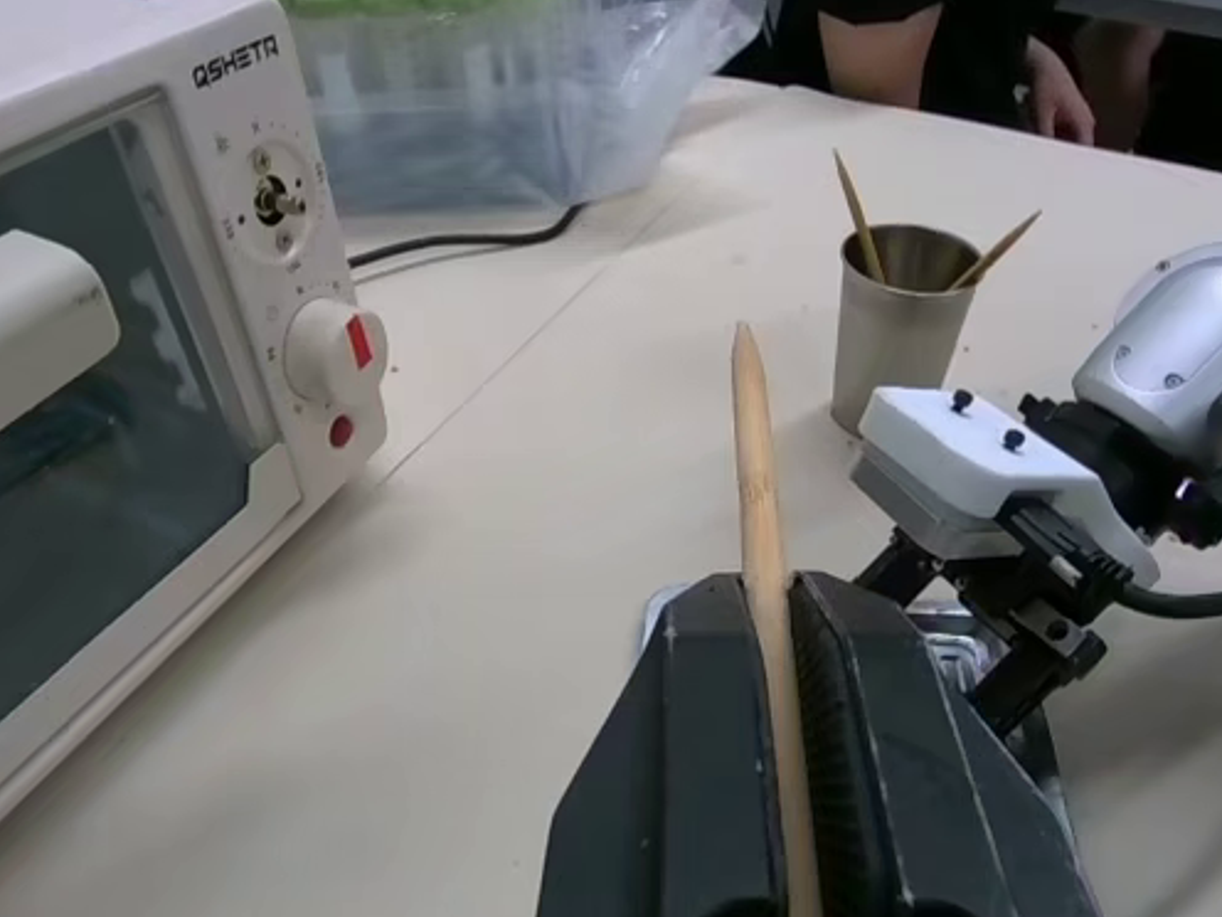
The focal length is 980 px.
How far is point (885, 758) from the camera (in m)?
0.067
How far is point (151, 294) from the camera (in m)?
0.272
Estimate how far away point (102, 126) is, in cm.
23.9
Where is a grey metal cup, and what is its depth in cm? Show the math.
Position in the image: (900, 329)
Endpoints: (838, 327), (956, 334)
Span in pixels = sqrt((956 - 838)^2 + (334 - 327)^2) = 118 px
Physical span: about 5.1 cm
Distance = focal length * physical span / span in pixels = 980 * 5.1 / 118 = 42.4 cm
